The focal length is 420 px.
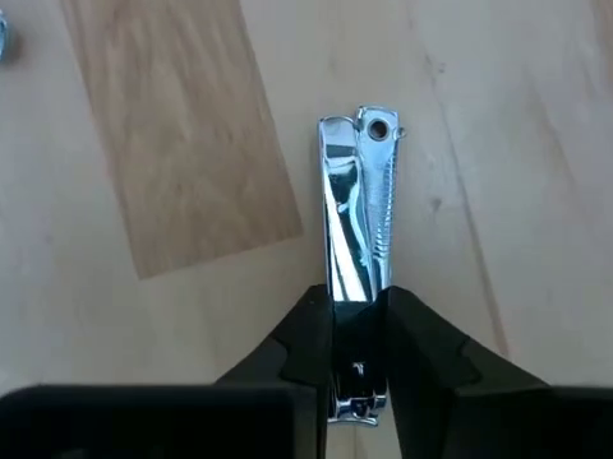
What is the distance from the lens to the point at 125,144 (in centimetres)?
10.7

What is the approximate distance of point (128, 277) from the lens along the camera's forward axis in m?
0.109

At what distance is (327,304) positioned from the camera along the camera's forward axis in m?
0.092

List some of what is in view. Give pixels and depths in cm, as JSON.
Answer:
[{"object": "shiny nail clipper", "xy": [356, 223], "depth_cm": 9.3}]

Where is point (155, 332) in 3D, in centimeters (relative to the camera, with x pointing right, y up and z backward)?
(-3.9, -2.7, -10.9)

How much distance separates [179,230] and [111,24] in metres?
0.055

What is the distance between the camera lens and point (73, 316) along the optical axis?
110mm

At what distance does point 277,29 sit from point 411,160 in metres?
0.046

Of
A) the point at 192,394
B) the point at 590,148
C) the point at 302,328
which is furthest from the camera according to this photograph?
the point at 590,148

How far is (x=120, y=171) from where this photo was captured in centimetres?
10.8

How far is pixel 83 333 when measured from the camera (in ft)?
0.362

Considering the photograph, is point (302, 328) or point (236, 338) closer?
point (302, 328)

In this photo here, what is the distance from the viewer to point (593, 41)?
9.8 cm

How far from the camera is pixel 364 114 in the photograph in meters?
0.093

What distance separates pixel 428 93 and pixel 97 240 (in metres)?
0.092

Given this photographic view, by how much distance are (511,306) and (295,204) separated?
2.34 inches

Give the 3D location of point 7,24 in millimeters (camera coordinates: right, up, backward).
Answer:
(-75, 52, -106)
